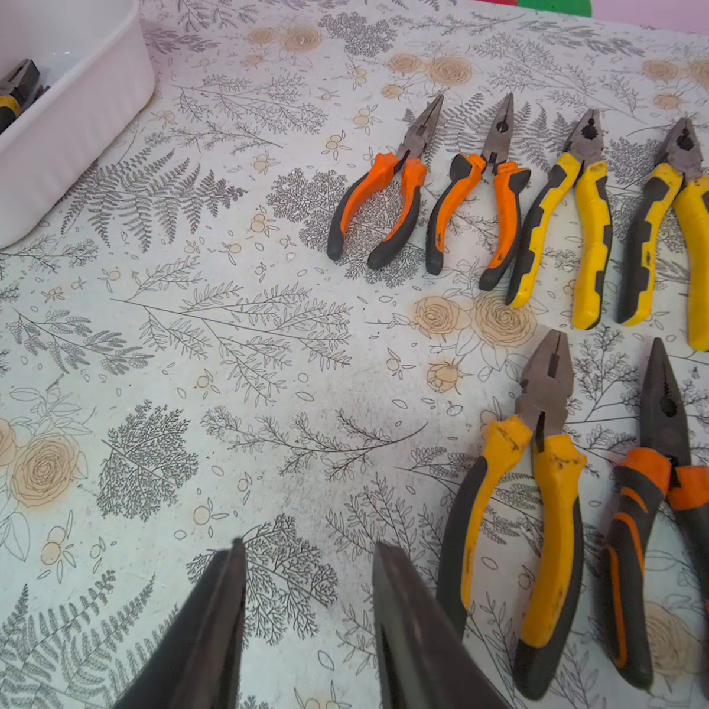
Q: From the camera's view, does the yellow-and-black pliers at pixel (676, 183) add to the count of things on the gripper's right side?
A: Yes.
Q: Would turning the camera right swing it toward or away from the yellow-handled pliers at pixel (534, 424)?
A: Toward.
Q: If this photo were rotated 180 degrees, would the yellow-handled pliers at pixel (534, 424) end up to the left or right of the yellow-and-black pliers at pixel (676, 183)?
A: Right.
